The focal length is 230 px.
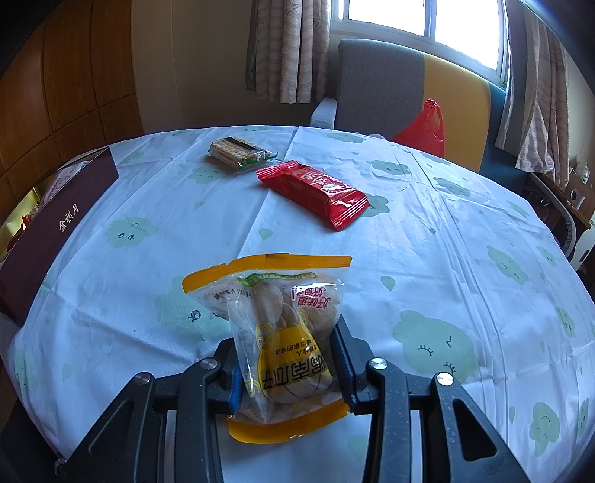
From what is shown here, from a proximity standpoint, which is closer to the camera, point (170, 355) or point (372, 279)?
point (170, 355)

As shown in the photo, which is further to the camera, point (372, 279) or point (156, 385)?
point (372, 279)

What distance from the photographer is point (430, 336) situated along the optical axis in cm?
11.9

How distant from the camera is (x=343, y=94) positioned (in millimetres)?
777

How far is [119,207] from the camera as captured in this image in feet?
0.684

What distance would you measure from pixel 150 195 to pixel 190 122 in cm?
145.6

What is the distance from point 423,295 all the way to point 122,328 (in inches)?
8.15

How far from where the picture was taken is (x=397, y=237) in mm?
185

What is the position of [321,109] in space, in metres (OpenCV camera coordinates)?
(0.093, -0.487, 0.620)

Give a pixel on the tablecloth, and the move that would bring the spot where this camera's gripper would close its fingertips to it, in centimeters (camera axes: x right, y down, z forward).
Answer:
[427, 237], offset (12.5, -5.6, 5.8)

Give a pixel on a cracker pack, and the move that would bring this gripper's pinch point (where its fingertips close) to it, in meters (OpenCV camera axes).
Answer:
[240,152], offset (-0.069, -0.173, 0.134)

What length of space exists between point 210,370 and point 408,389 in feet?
0.240

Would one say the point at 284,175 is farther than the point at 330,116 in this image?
No

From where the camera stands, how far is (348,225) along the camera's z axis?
7.63 inches

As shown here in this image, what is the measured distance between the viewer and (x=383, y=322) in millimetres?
129

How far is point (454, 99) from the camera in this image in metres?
0.638

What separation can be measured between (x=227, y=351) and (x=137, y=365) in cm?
6.9

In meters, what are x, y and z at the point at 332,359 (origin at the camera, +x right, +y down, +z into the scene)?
(0.018, 0.045, 0.094)

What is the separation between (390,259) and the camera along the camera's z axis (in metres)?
0.167

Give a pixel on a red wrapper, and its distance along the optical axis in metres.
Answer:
(314, 191), 0.205 metres
